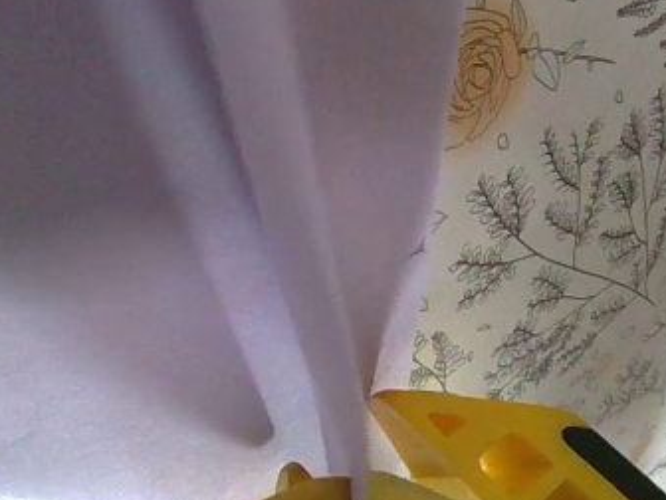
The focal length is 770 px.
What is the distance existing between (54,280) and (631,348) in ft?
0.667

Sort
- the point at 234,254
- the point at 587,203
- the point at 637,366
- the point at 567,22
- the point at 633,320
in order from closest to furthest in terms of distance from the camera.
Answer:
1. the point at 234,254
2. the point at 567,22
3. the point at 587,203
4. the point at 633,320
5. the point at 637,366

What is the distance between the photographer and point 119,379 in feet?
0.380

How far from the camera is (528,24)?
13.8 cm

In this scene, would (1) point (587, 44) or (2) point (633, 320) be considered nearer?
(1) point (587, 44)

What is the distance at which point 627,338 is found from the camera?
24.5 centimetres

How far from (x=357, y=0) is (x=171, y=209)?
0.040 m

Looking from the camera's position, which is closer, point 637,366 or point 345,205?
point 345,205

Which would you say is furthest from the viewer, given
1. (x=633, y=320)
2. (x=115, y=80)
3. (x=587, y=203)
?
(x=633, y=320)

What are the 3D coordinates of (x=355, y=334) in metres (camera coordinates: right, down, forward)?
(0.004, 0.016, 0.148)

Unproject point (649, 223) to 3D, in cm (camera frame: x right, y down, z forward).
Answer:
(8.7, -0.7, 21.2)

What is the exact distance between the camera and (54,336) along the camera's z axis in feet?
0.346

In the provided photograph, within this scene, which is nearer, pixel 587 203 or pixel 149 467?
pixel 149 467

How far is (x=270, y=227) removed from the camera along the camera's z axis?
118 mm

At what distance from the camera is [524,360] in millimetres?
206

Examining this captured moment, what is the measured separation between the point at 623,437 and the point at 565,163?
163mm

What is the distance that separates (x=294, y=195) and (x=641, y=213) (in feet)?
0.410

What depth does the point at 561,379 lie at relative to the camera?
229 millimetres

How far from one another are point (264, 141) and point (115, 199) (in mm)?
22

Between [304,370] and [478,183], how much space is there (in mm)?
51

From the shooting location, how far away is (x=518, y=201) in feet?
0.541

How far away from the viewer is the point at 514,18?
0.443 feet

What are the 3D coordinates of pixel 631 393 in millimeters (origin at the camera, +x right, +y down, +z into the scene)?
(106, 51, 274)
